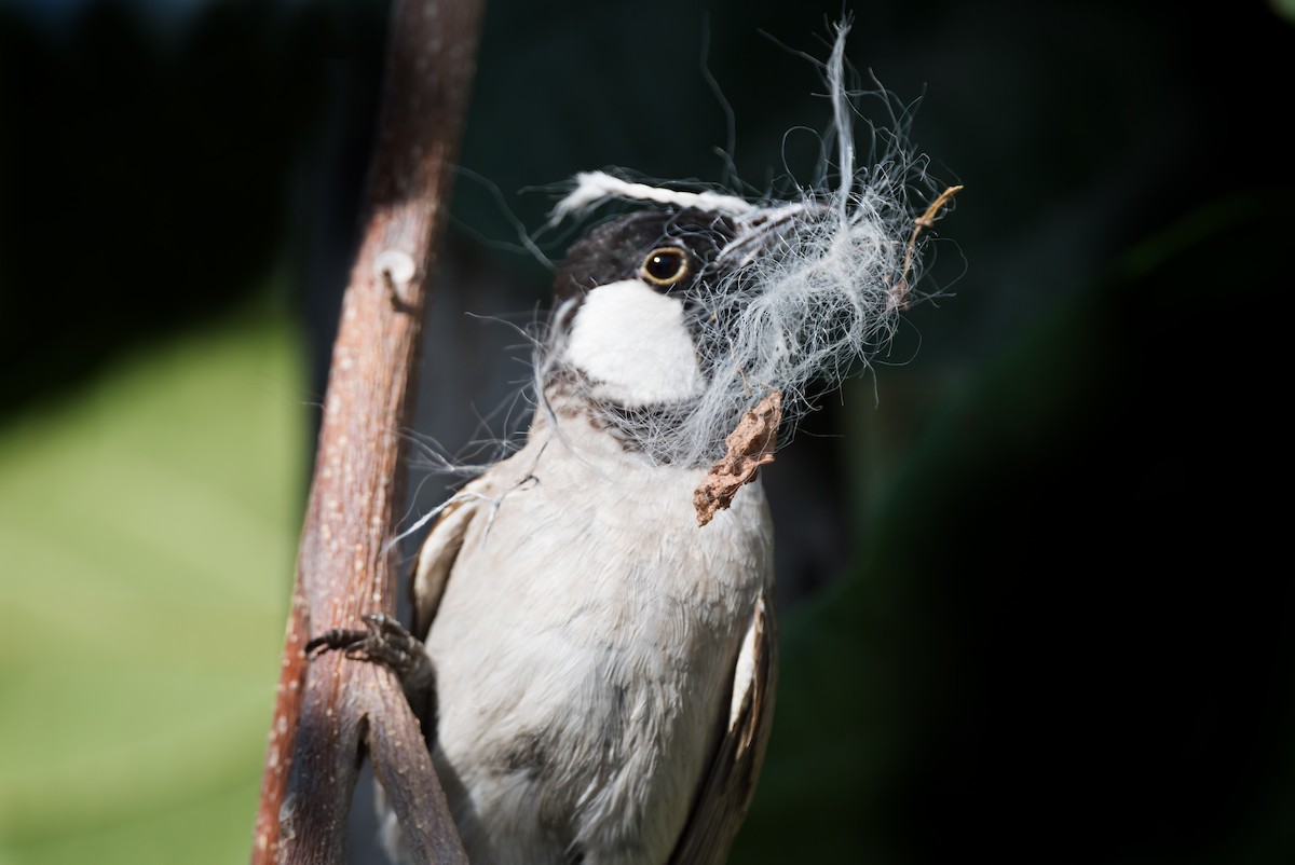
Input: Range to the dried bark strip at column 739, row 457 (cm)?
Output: 30
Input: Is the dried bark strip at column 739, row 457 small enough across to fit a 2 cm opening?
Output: Yes
